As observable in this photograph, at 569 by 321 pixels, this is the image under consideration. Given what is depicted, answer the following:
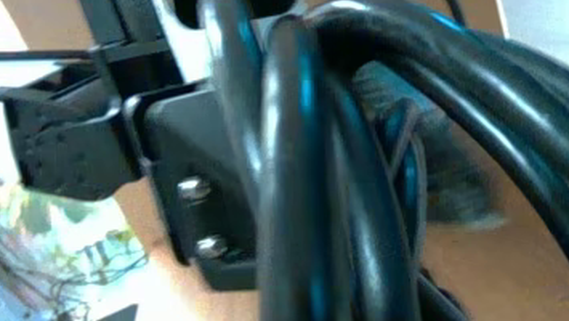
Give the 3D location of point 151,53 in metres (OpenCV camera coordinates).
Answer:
(-0.062, -0.051, 0.260)

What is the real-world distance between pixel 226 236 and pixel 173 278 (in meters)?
0.761

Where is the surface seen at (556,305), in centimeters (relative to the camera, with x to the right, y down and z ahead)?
(28.3, 15.2, 50.4)

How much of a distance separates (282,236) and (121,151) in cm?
22.7

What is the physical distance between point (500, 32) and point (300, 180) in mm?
1069

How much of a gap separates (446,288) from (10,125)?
482mm

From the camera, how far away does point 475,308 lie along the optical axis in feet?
1.804

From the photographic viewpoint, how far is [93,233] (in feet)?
9.014

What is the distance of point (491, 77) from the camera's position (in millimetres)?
68

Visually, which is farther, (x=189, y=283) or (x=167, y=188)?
(x=189, y=283)

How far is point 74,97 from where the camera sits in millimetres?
292

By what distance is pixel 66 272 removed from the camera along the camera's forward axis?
2.765m

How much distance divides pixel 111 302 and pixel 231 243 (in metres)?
2.886

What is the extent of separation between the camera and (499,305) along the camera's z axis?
1.769 feet

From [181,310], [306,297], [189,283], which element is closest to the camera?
[306,297]

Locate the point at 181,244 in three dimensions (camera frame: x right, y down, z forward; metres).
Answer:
(-0.033, 0.028, 0.182)

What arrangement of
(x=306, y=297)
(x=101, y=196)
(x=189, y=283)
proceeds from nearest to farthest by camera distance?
(x=306, y=297) → (x=101, y=196) → (x=189, y=283)

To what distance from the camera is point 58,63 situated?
33.8cm

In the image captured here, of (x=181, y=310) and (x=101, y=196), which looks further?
(x=181, y=310)

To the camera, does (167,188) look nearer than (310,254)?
No

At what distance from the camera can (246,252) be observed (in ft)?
0.561

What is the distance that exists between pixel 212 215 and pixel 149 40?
119 millimetres

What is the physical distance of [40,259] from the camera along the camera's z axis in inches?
107.54
